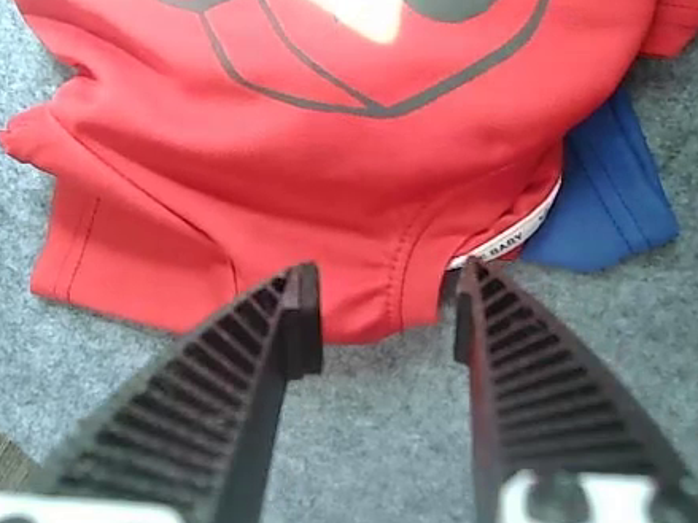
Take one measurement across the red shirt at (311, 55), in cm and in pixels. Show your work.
Actual span ≈ 20.4 cm
Edge pixels: (35, 34), (620, 80)
Span in pixels = √((620 - 35)² + (80 - 34)²) = 587 px
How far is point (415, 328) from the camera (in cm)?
27.1
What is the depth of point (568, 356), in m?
0.09
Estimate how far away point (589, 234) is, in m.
0.25
